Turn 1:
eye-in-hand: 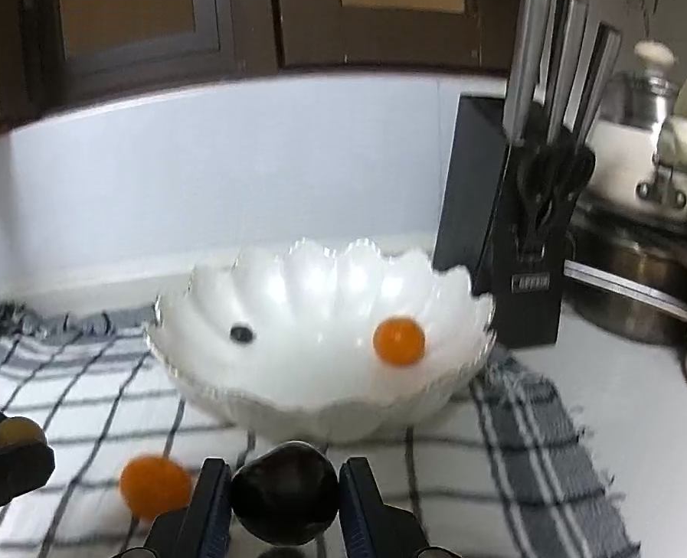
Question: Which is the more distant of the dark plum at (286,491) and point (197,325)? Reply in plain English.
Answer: When the dark plum at (286,491) and point (197,325) are compared by camera distance, the farther is point (197,325).

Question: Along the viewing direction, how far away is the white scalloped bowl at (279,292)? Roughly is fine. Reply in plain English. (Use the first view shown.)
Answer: The white scalloped bowl at (279,292) appears at a camera distance of 49 centimeters.

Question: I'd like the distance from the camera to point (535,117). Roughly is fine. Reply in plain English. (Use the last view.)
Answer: Point (535,117) has a depth from the camera of 34 centimeters.

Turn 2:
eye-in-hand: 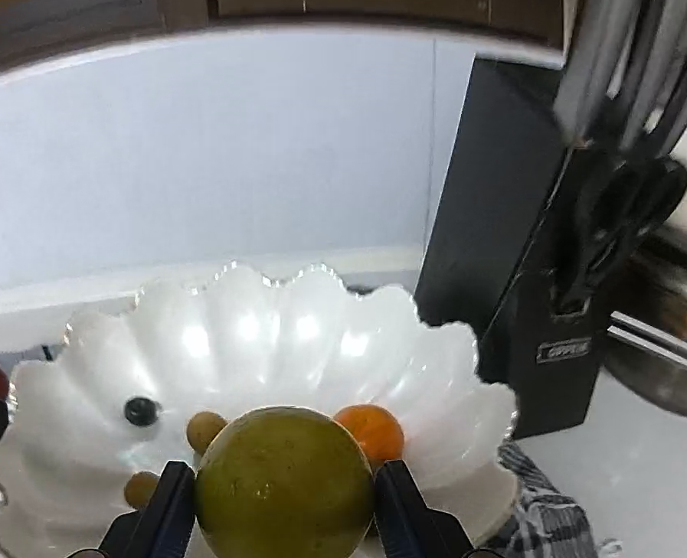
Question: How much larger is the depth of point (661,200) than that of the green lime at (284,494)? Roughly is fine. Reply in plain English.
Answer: The additional distance from the camera to point (661,200), beyond the green lime at (284,494), is 10 centimeters.

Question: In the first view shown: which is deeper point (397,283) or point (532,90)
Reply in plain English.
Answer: Of point (397,283) and point (532,90), the camera is farther from point (397,283).

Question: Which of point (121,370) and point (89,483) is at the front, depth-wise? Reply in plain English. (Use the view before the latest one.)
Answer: In the comparison between point (121,370) and point (89,483), the closer to the camera is point (89,483).

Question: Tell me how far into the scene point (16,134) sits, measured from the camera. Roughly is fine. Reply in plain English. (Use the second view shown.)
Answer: By my estimate, point (16,134) is 30 centimeters from the camera.

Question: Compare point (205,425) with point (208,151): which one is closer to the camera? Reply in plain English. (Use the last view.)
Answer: For point (205,425) versus point (208,151), closer to the camera is point (205,425).

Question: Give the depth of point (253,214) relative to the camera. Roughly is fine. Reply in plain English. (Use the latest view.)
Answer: The camera sees point (253,214) at a depth of 39 centimeters.

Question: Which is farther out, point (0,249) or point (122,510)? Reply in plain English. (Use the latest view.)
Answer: Of the two, point (0,249) and point (122,510), the farther is point (0,249).

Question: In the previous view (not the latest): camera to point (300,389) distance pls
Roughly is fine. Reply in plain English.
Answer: In camera coordinates, point (300,389) has a depth of 38 centimeters.

